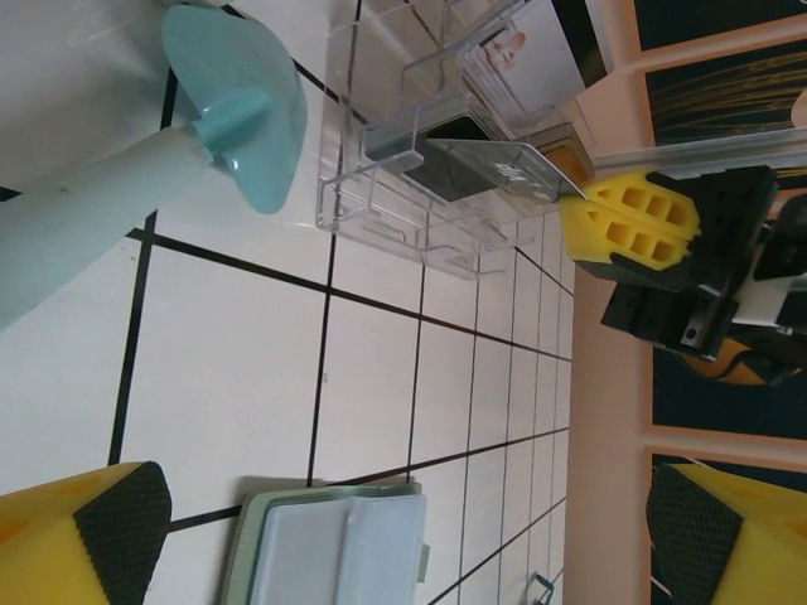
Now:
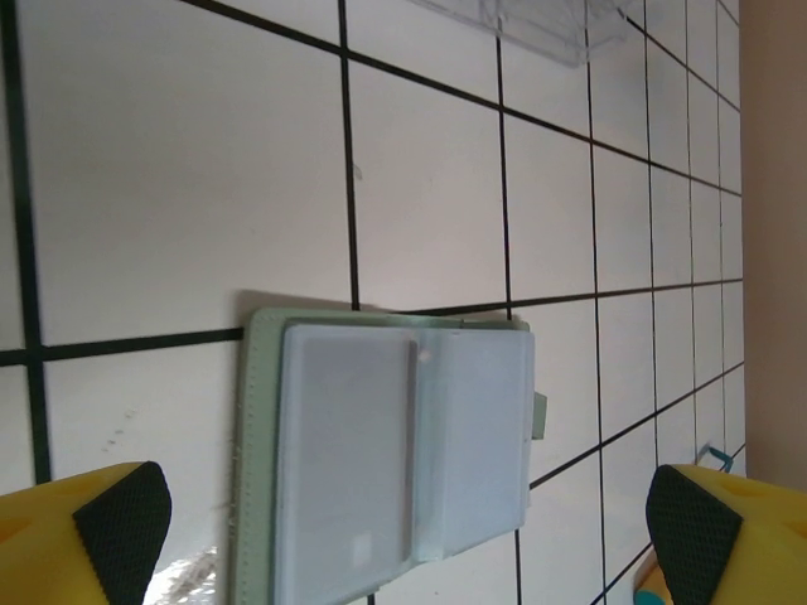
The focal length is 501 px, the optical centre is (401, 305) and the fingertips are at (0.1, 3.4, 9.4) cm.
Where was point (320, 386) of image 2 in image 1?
[285, 554]
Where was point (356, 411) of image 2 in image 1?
[304, 571]
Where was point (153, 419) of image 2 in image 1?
[168, 588]
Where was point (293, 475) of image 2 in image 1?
out of view
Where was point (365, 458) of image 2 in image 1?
out of view
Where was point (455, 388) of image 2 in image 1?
[370, 546]
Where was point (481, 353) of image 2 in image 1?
[389, 515]
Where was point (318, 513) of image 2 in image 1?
out of view
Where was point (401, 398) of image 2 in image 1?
[333, 557]
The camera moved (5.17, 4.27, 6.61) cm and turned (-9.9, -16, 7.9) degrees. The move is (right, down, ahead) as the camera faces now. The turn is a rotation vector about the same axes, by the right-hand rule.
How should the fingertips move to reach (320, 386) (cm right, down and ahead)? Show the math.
In image 1: (285, 554)
Lens distortion: small
With the camera's turn undone = (285, 554) rotated by (9.9, 16, -7.9) degrees = (456, 454)
Parallax in x = 456 - 320 = 136 px
Pixels from centre = 456 - 401 = 55 px
Depth = (focal length * move right - pixels from centre * move ahead) / parallax = (501 * 5.17 - 55 * 6.61) / 136 = (2590.17 - 363.55) / 136 = 2226.62 / 136 = 16.4 cm
Right of the camera = (x - centre x) * depth / focal length = (320 - 401) * 16.4 / 501 = -2.7 cm
Down from the camera = (y - centre y) * depth / focal length = (386 - 305) * 16.4 / 501 = 2.7 cm
From the fingertips = (right, down, depth) - fingertips = (-2.7, 2.7, 16.4) - (0.1, 3.4, 9.4) = (-2.8, -0.7, 7.0) cm
Would closing now pinch that exact spot? no
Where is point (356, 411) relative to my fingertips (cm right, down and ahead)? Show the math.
In image 1: (304, 571)
Lens distortion: small
With the camera's turn undone = (304, 571) rotated by (9.9, 16, -7.9) degrees = (476, 468)
Parallax in x = 476 - 356 = 120 px
Pixels from centre = 476 - 401 = 75 px
Depth = (focal length * move right - pixels from centre * move ahead) / parallax = (501 * 5.17 - 75 * 6.61) / 120 = (2590.17 - 495.75) / 120 = 2094.42 / 120 = 17.5 cm
Right of the camera = (x - centre x) * depth / focal length = (356 - 401) * 17.5 / 501 = -1.6 cm
Down from the camera = (y - centre y) * depth / focal length = (411 - 305) * 17.5 / 501 = 3.7 cm
From the fingertips = (right, down, depth) - fingertips = (-1.6, 3.7, 17.5) - (0.1, 3.4, 9.4) = (-1.7, 0.3, 8.1) cm
Would closing now pinch that exact spot? no
